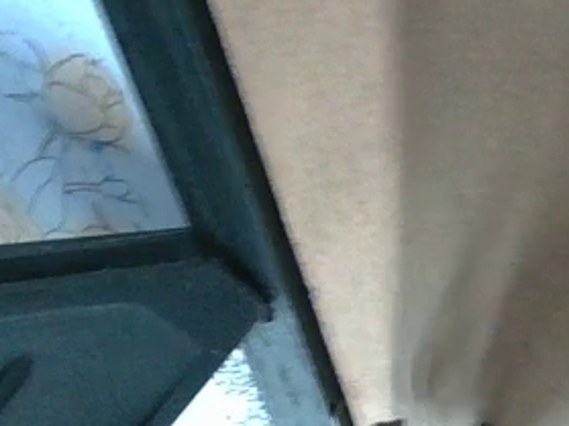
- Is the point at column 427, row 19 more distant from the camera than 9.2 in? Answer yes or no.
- No
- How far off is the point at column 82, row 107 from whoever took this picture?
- About 16.8 cm
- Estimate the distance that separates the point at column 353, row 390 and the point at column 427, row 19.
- About 7.2 cm
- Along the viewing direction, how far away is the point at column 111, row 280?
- About 14.0 cm
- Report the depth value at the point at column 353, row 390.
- About 15.8 cm
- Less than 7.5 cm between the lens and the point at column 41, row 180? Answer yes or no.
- No
